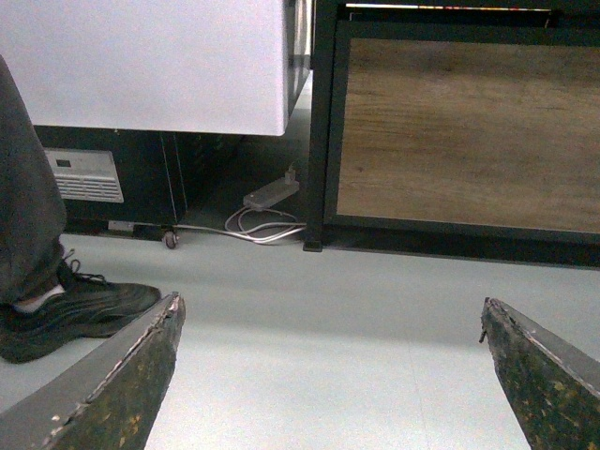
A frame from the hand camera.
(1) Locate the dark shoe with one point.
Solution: (79, 314)
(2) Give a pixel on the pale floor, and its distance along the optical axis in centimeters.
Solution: (328, 376), 68.9 cm
